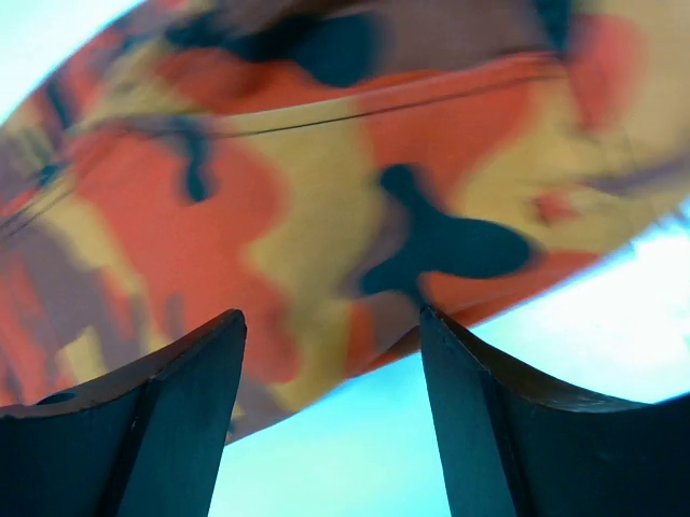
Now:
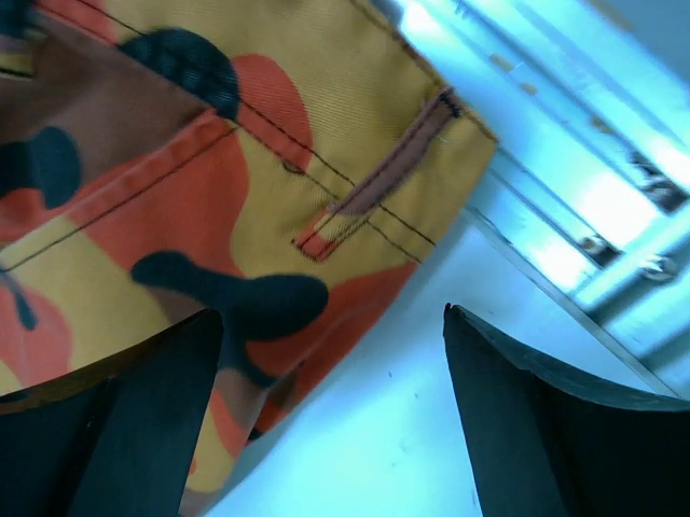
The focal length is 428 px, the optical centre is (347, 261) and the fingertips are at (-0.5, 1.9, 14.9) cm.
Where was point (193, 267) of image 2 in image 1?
[426, 189]
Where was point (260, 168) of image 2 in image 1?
[549, 121]
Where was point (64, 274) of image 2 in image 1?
[315, 154]
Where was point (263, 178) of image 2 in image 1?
[545, 131]
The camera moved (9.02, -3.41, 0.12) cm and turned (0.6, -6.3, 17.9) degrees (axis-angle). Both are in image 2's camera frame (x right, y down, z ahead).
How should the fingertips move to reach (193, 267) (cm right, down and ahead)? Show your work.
Same point in image 1: (426, 189)
Lens distortion: small
With the camera's turn undone = (426, 189) rotated by (-0.6, 6.3, -17.9) degrees = (449, 163)
Disparity in x = 449 - 193 = 256 px
Pixels from centre = 449 - 347 = 102 px
Depth = (focal length × move right - pixels from centre × move ahead) / disparity = (428 × 9.02 - 102 × 0.12) / 256 = (3860.56 - 12.24) / 256 = 3848.32 / 256 = 15.0 cm
Right of the camera = (x - centre x) × depth / focal length = (193 - 347) × 15.0 / 428 = -5.4 cm
Down from the camera = (y - centre y) × depth / focal length = (267 - 261) × 15.0 / 428 = 0.2 cm
From the fingertips = (right, down, depth) - fingertips = (-5.4, 0.2, 15.0) - (-0.5, 1.9, 14.9) = (-4.9, -1.7, 0.1) cm
Between the fingers? maybe
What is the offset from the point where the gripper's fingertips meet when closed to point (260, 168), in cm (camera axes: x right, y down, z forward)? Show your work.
Same point in image 1: (549, 121)
Lens distortion: small
With the camera's turn undone = (549, 121) rotated by (-0.6, 6.3, -17.9) degrees = (552, 53)
Disparity in x = 552 - 260 = 292 px
Pixels from centre = 552 - 347 = 205 px
Depth = (focal length × move right - pixels from centre × move ahead) / disparity = (428 × 9.02 - 205 × 0.12) / 292 = (3860.56 - 24.6) / 292 = 3835.96 / 292 = 13.1 cm
Right of the camera = (x - centre x) × depth / focal length = (260 - 347) × 13.1 / 428 = -2.7 cm
Down from the camera = (y - centre y) × depth / focal length = (168 - 261) × 13.1 / 428 = -2.8 cm
From the fingertips = (right, down, depth) - fingertips = (-2.7, -2.8, 13.1) - (-0.5, 1.9, 14.9) = (-2.2, -4.7, -1.8) cm
Between the fingers? no
